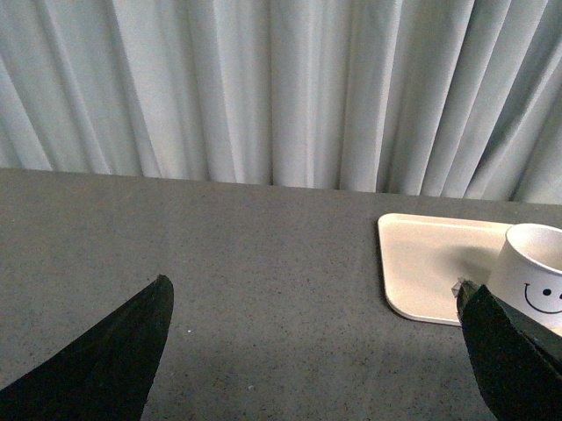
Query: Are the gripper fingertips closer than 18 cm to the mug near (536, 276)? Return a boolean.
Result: false
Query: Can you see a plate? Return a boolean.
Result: true
